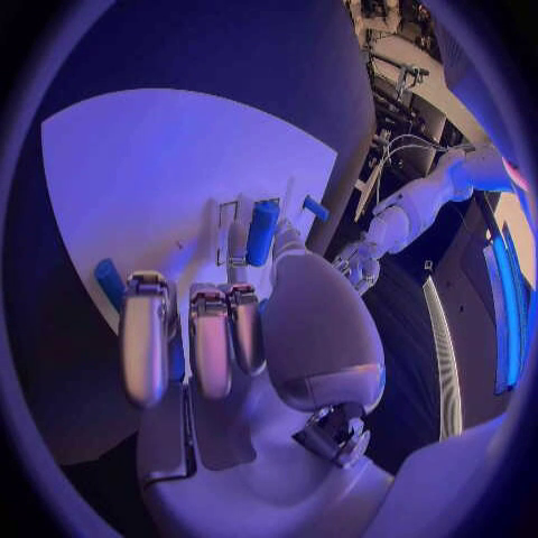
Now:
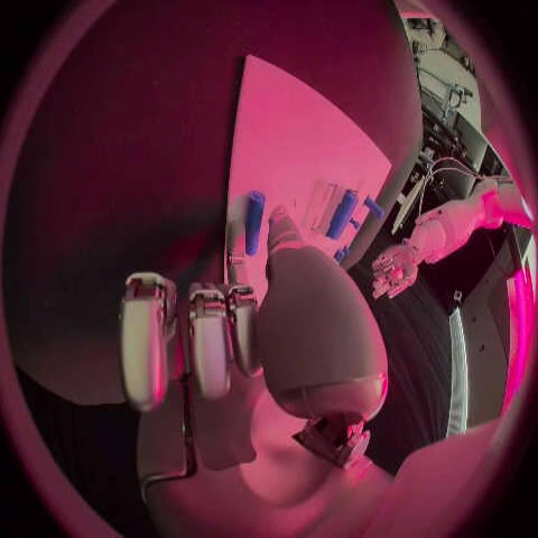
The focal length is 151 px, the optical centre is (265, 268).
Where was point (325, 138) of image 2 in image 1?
[200, 149]
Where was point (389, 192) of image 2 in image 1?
[340, 186]
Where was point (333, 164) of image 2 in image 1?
[229, 177]
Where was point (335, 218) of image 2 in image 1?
[250, 244]
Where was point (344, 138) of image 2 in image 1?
[240, 137]
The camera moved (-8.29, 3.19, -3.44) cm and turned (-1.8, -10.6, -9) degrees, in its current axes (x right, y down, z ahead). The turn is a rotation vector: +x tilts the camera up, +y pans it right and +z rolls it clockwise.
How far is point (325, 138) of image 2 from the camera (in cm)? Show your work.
In image 1: (200, 149)
Lens distortion: too large to triangulate
Depth ≈ 13.2 cm
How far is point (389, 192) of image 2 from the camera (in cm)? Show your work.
In image 1: (340, 186)
Lens distortion: too large to triangulate
Depth ≈ 37.9 cm
